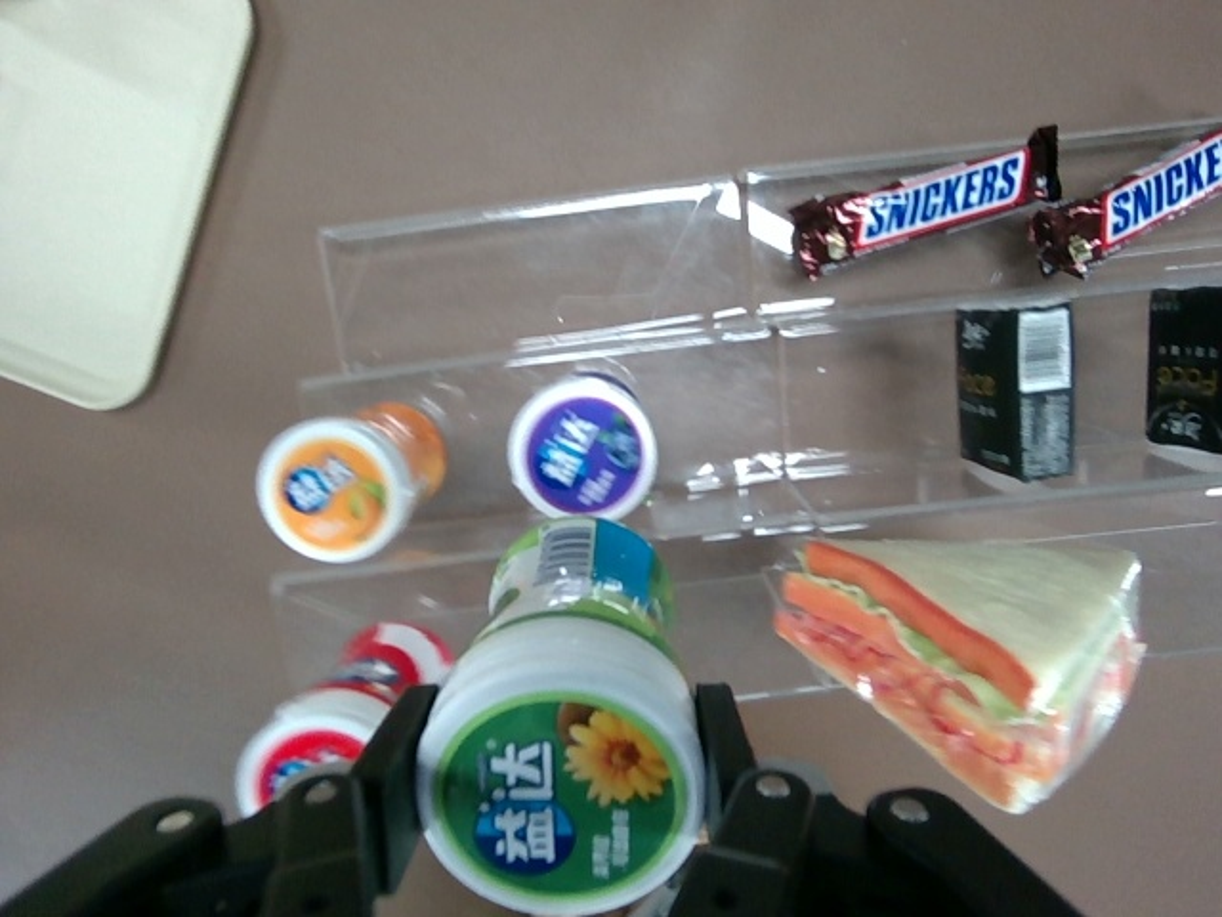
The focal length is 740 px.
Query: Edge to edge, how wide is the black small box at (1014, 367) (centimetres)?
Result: 4.7 cm
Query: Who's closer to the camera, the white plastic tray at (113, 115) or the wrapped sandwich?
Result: the wrapped sandwich
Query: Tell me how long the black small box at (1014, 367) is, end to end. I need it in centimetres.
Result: 7.1 cm
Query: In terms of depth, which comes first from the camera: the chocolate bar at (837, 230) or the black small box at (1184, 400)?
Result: the black small box
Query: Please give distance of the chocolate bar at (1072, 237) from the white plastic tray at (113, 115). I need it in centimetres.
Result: 53.8 cm
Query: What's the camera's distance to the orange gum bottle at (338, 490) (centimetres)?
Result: 27.9 cm
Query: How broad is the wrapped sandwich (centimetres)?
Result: 11.1 cm
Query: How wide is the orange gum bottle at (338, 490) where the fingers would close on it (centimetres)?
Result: 5.3 cm
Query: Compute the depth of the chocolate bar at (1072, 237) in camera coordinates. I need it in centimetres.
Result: 39.0 cm
